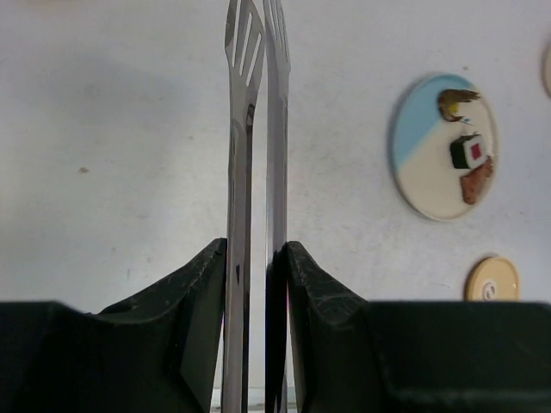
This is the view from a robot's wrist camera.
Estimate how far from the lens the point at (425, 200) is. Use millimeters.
475 millimeters

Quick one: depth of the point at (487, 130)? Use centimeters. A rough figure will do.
52 centimeters

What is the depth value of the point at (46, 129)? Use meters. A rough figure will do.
0.30 meters

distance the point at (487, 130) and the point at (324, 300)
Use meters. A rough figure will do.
0.56 meters

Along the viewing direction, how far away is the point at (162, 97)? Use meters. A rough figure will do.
0.34 meters

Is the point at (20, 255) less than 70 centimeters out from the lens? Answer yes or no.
yes

